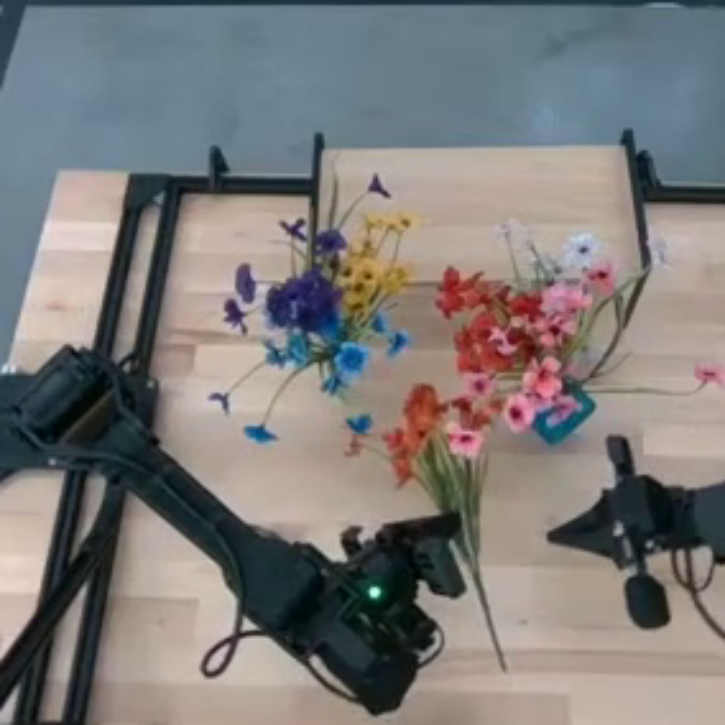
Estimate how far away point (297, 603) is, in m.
0.703
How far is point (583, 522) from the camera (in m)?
0.830
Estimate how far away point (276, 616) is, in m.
0.693
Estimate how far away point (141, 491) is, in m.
0.652
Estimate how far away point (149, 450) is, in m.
0.655
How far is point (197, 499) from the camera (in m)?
0.673
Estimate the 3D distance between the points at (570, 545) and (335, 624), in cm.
25.5
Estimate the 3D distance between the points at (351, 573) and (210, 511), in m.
0.162
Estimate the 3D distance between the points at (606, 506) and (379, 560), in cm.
23.1
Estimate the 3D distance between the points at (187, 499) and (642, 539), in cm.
40.2
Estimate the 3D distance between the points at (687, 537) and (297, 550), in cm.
36.9
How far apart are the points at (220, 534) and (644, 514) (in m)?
0.375
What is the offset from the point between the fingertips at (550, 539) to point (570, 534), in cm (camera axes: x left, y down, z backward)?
-2.1, -0.5, 0.0
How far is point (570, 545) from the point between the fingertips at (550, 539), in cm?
2.5
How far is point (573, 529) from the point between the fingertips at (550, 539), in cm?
2.8
